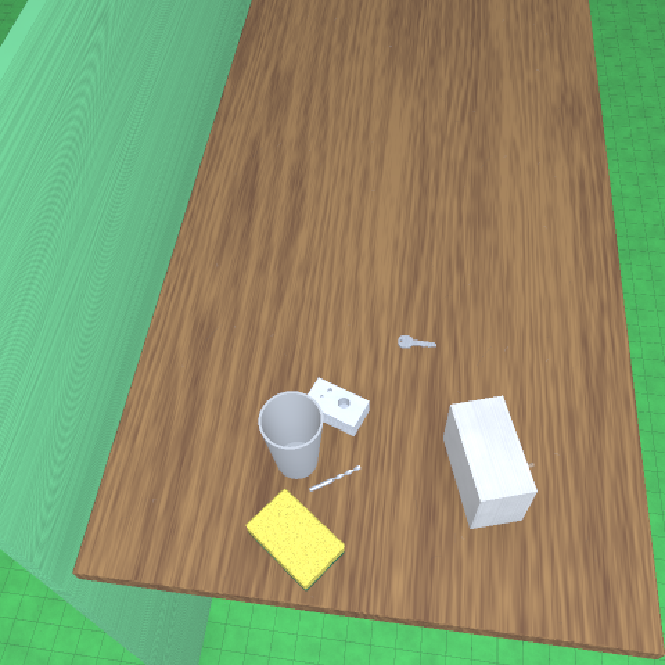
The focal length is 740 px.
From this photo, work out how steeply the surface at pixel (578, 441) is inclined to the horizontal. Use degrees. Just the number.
0

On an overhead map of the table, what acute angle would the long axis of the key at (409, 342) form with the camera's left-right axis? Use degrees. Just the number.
10

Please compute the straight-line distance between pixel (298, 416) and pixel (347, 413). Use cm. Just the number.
7.3

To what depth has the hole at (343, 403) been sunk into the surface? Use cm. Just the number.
1.7

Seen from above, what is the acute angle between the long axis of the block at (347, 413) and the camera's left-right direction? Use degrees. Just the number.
29

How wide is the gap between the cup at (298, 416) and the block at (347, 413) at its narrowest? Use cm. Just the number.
3.4

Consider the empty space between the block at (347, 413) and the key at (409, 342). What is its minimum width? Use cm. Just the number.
10.9

